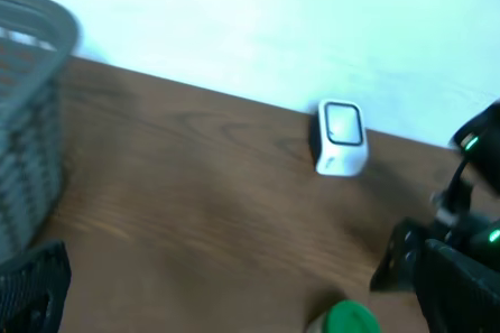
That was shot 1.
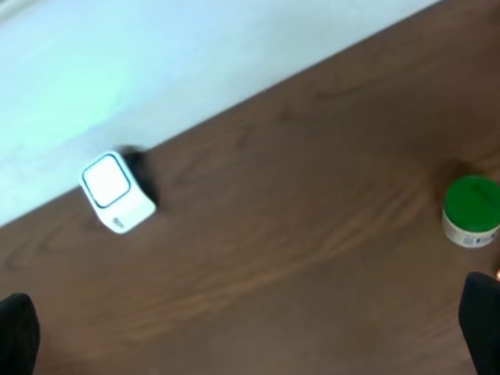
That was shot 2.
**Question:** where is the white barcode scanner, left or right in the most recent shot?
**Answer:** left

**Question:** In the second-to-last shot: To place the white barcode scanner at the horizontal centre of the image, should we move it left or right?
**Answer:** left

